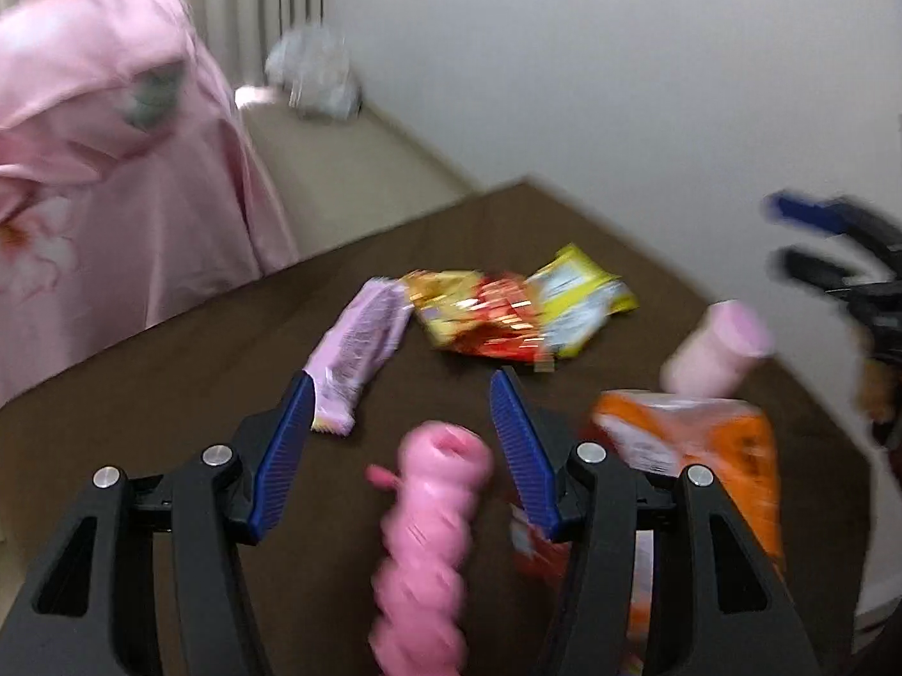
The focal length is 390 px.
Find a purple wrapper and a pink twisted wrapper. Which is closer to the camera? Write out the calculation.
Purple wrapper: at (356, 349), depth: about 20.7 cm
Pink twisted wrapper: at (427, 542), depth: about 12.8 cm
Comparison: 12.8 < 20.7
Closer to the camera: pink twisted wrapper
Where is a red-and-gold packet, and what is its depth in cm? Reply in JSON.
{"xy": [478, 316], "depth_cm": 21.5}
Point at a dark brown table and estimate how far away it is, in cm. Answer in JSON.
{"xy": [161, 375], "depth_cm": 18.9}
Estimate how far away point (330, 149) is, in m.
1.374
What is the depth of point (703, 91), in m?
0.475
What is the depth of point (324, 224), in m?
1.071
